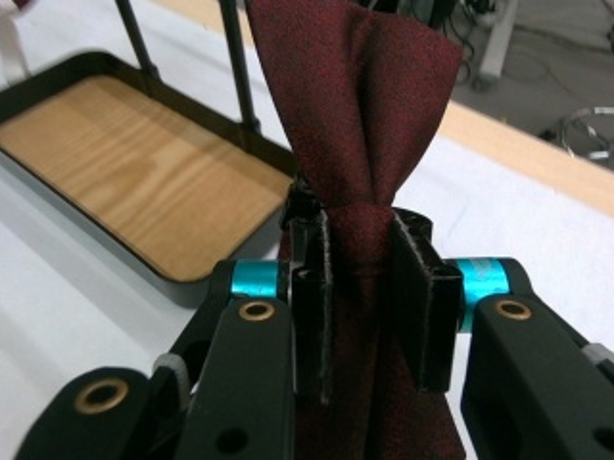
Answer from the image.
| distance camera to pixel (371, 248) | 8 cm. |
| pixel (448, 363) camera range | 7 cm. |
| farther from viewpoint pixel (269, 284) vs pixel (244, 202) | Pixel (244, 202). |
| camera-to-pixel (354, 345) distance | 9 cm. |
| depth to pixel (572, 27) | 168 cm. |
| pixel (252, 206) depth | 24 cm. |
